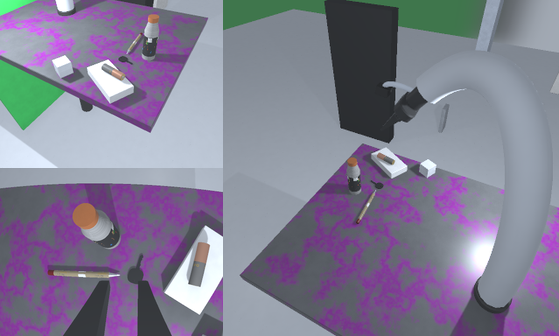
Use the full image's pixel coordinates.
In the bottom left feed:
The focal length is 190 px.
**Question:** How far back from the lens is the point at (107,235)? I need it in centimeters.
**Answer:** It's roughly 27.1 cm from the lens.

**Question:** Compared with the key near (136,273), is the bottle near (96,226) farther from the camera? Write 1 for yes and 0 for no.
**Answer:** 0

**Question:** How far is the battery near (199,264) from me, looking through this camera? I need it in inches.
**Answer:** It's 10.5 in away.

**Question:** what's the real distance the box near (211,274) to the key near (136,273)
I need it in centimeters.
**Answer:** I get 13.2 cm.

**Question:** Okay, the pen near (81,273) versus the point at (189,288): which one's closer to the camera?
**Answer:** The point at (189,288), by the look of it.

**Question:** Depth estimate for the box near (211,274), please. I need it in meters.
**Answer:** Maybe 0.280 m.

